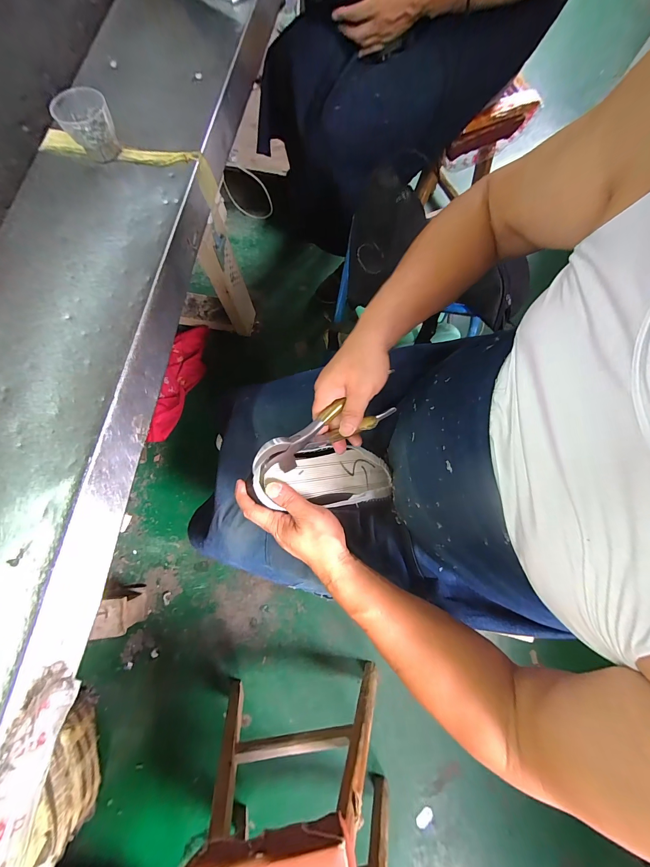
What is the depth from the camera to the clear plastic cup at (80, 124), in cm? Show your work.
Opposite edges: (56, 95), (117, 157)
True span across the line of sight ≈ 11.2 cm
Span in pixels = √((117 - 56)² + (157 - 95)²) = 87 px
Focal length ≈ 310 px
Depth = focal length · true span / span in pixels = 310 · 11.2 / 87 = 39.9 cm
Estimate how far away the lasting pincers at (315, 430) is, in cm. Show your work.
Opposite edges: (279, 467), (396, 407)
True span across the line of sight ≈ 15.4 cm
Span in pixels = √((396 - 279)² + (467 - 407)²) = 131 px
Depth = focal length · true span / span in pixels = 310 · 15.4 / 131 = 36.4 cm
